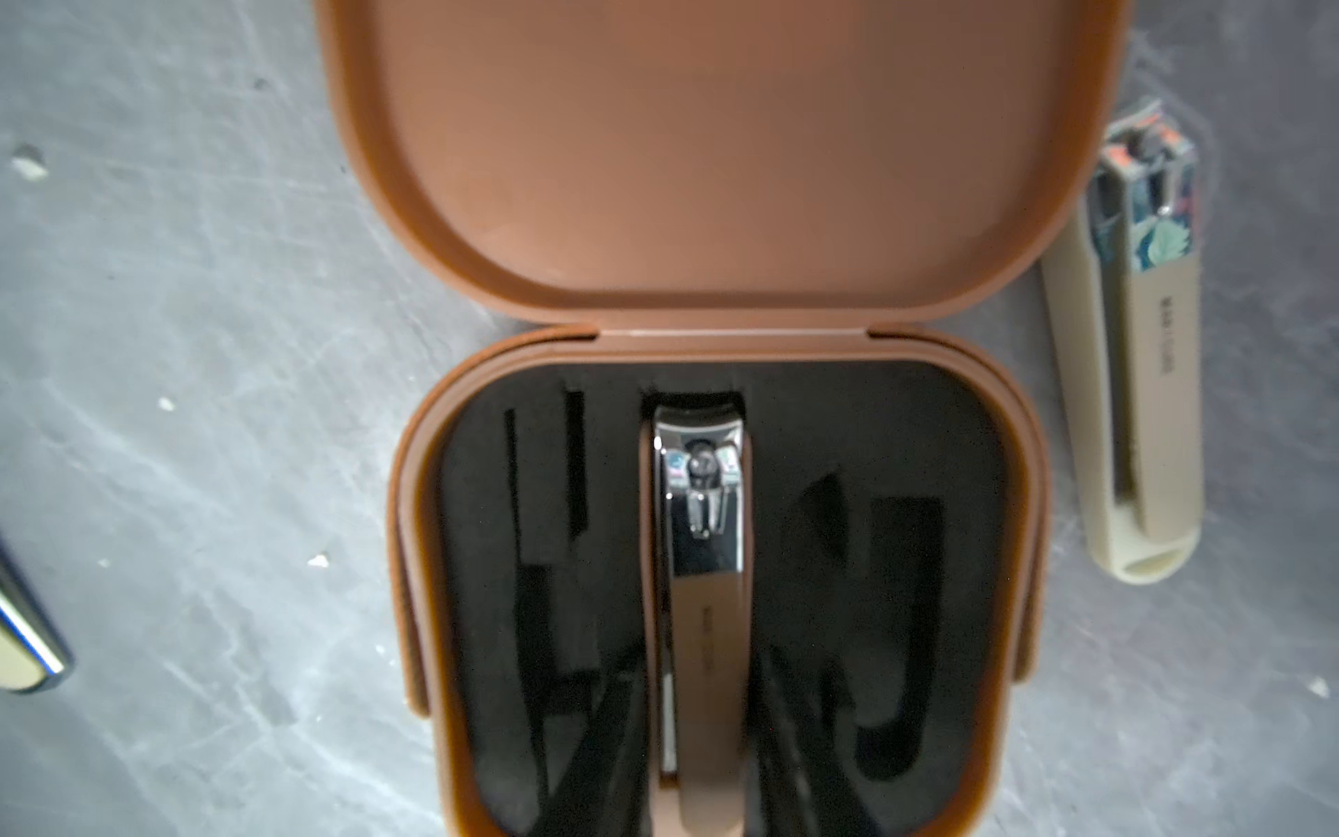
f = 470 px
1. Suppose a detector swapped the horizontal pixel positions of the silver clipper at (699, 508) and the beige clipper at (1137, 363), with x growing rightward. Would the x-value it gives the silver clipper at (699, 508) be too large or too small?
too large
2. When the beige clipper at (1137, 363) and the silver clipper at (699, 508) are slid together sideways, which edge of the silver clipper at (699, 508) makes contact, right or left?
right
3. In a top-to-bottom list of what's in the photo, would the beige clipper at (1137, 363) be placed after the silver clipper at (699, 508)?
no
